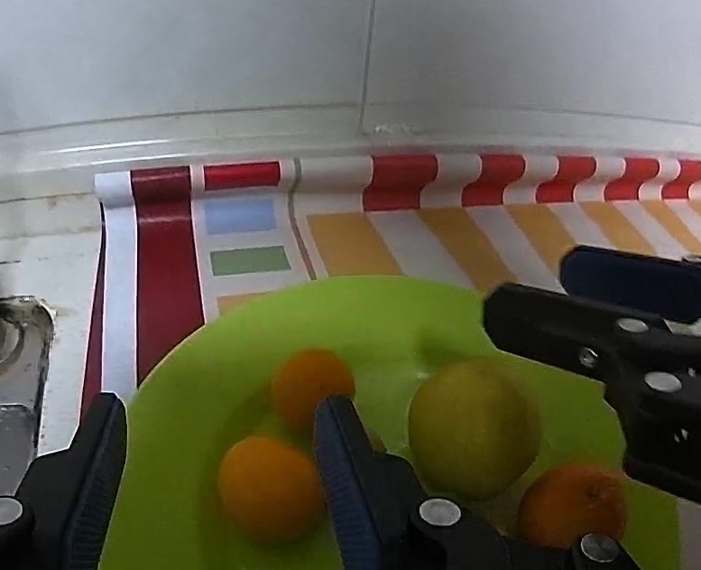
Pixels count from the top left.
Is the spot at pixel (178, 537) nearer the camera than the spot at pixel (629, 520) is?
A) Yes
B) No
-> A
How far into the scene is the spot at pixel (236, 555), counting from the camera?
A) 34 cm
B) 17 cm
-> B
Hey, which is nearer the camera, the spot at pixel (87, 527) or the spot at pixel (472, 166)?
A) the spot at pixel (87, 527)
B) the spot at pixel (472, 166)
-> A
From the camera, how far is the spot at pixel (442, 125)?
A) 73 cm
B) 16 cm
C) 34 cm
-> C
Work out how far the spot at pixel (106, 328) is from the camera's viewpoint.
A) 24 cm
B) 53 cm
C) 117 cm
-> A
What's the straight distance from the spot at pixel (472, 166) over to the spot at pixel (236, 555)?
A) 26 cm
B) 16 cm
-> A
